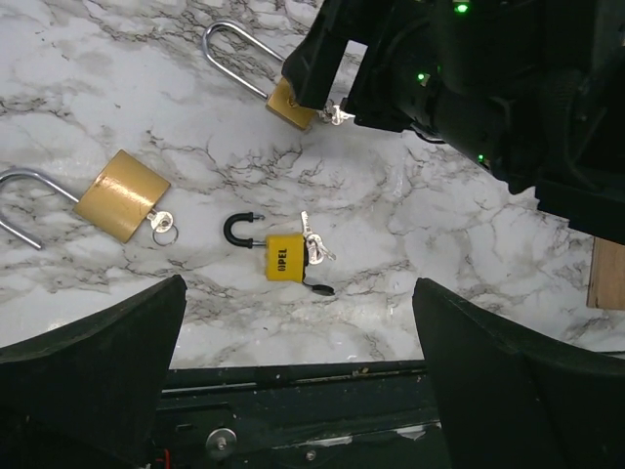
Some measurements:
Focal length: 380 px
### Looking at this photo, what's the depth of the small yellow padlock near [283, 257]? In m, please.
~0.367 meters

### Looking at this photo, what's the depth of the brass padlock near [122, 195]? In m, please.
~0.327 meters

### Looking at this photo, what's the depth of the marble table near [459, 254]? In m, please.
~0.470 meters

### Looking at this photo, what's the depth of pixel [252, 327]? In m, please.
~0.387 meters

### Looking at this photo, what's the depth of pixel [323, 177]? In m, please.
~0.407 meters

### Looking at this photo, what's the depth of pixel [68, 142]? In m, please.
~0.327 meters

